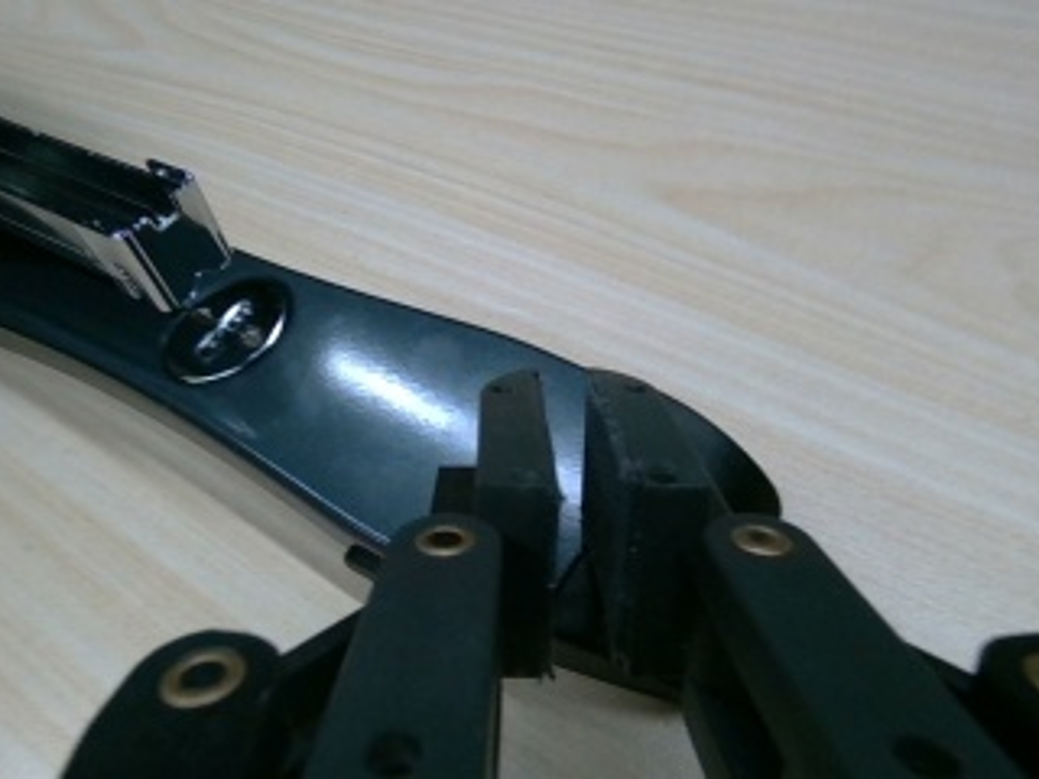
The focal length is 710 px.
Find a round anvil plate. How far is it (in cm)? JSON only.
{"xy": [225, 326], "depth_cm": 13.5}
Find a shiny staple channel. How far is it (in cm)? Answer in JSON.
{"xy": [60, 180], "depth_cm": 13.0}
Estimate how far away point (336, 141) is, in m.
0.20
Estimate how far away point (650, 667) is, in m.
0.07
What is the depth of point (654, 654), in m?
0.07
